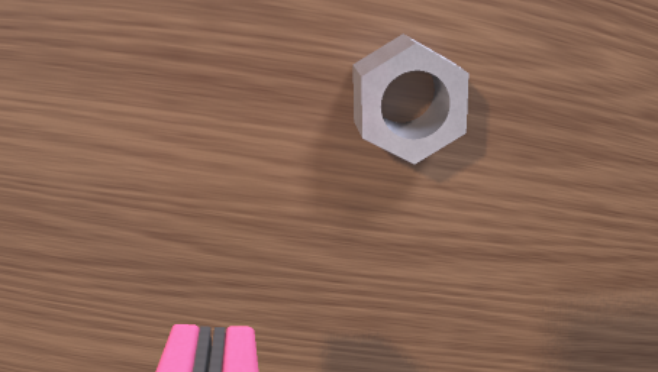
### Tell me the depth offset from pixel (144, 51) to pixel (190, 311). A rough figure will do. Tell me briefly.
Something like 0.03 metres.

### Estimate depth: pixel (641, 75). A rough figure will do. Tell me briefly.
Its depth is about 0.16 metres.

### How far does the nut at (419, 129) lie from the point of view of this shot? A rough figure will do. Tell me briefly.
It's 0.15 metres away.

